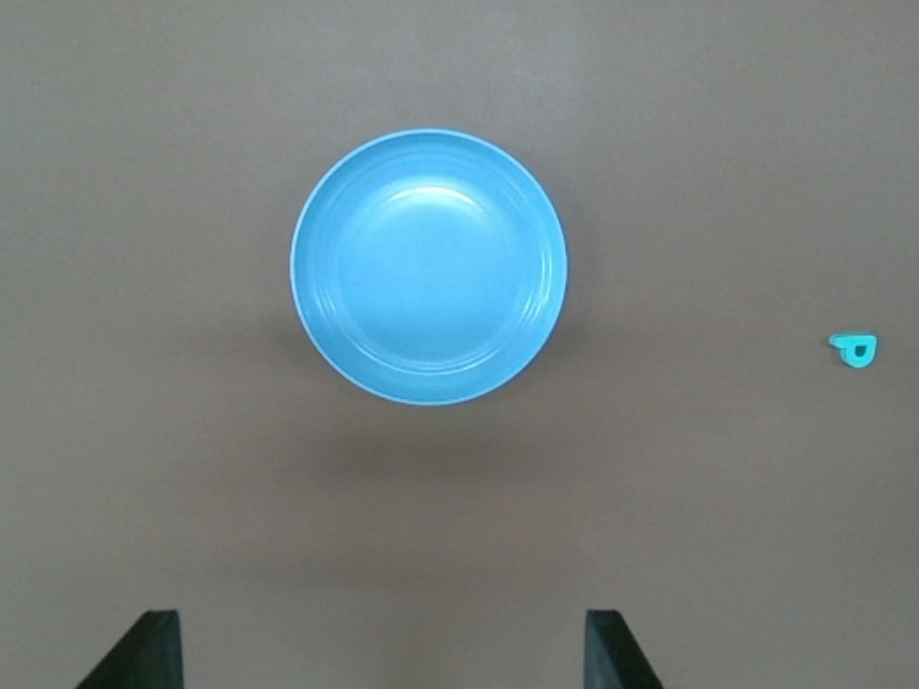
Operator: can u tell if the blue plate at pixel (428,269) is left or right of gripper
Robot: Right.
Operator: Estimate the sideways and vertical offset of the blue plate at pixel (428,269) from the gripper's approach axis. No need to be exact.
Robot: Right 1 cm / up 10 cm.
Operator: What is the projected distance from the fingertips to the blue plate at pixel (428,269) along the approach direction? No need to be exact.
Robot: Approx. 36 cm.
